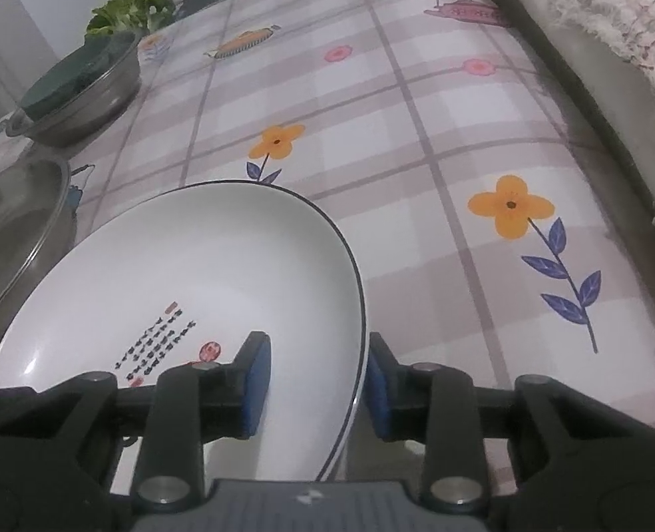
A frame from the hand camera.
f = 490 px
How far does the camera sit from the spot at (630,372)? Around 143 mm.
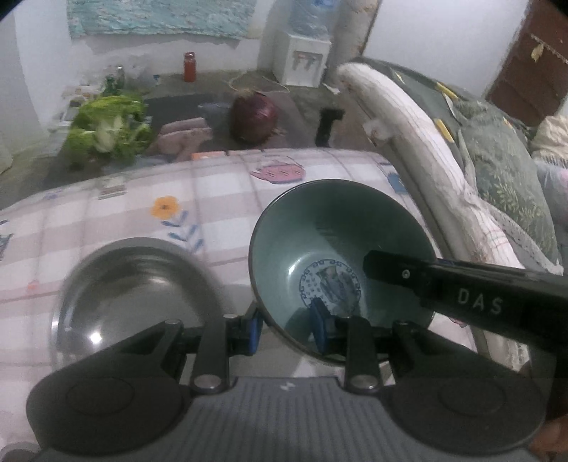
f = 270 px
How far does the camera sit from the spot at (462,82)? Around 1798 mm.
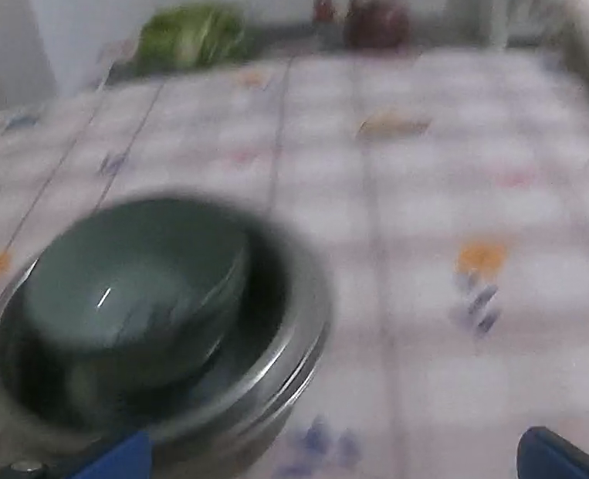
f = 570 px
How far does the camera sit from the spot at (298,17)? Around 2168 mm.
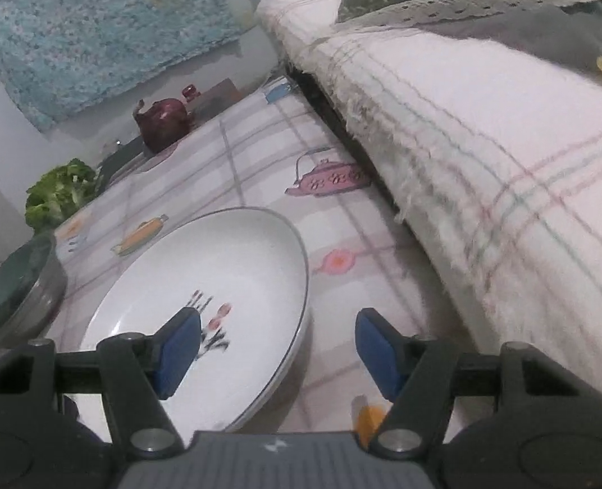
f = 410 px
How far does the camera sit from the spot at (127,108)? Around 1977 mm.
